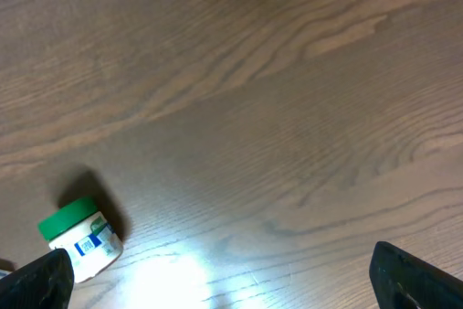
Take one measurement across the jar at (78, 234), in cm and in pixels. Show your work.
True size ~ 8.2 cm
Edges: (61, 209), (103, 269)
Apparent size = sqrt((103 - 61)**2 + (269 - 209)**2) = 73 px
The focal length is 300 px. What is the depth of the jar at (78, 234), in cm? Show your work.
Depth = focal length * true size / apparent size = 300 * 8.2 / 73 = 33.7 cm
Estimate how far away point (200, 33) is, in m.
0.381
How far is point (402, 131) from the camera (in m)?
0.400
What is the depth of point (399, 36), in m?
0.391
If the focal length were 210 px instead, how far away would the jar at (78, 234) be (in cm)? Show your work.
Depth = focal length * true size / apparent size = 210 * 8.2 / 73 = 23.6 cm
